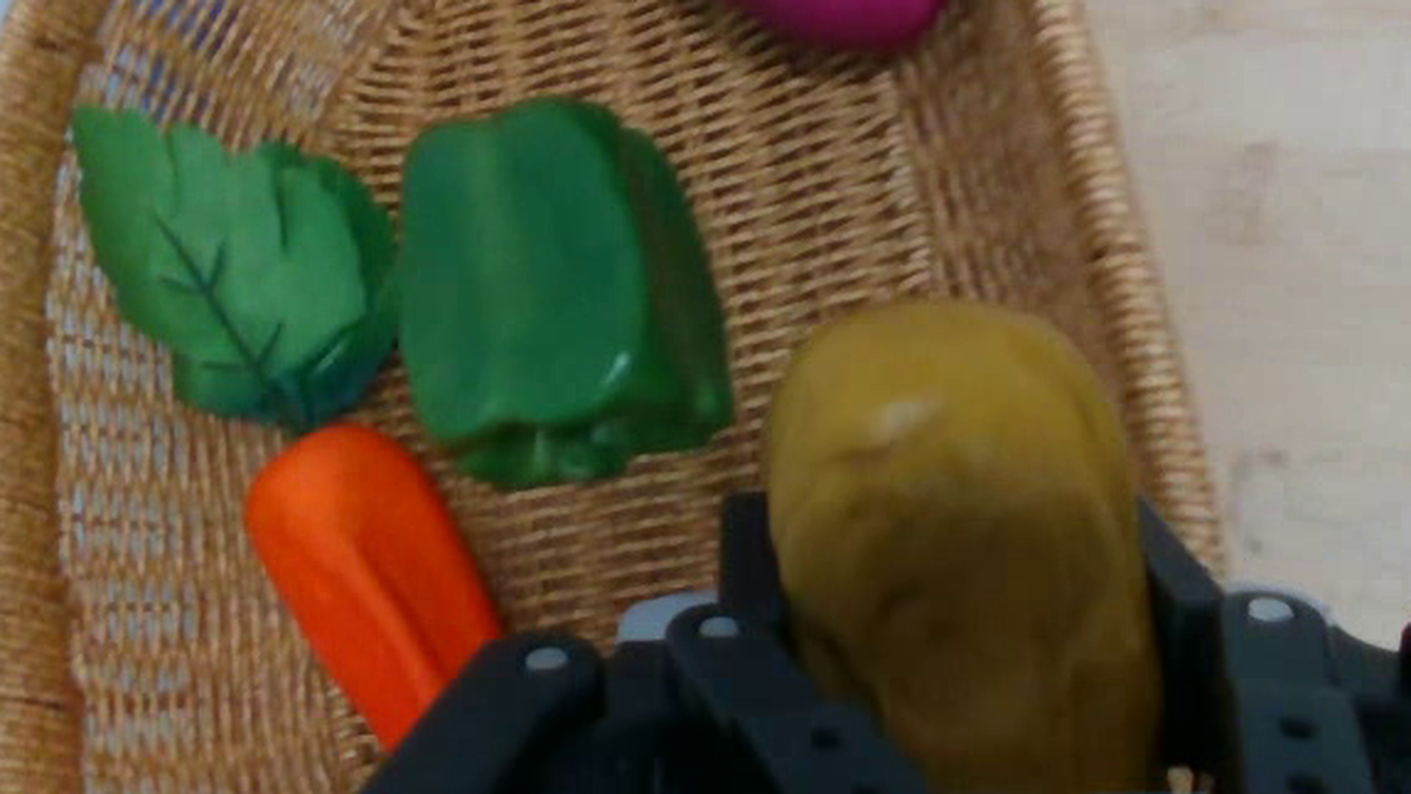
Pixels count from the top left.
width (the green pepper at pixel (559,330)) ... 0.07 m
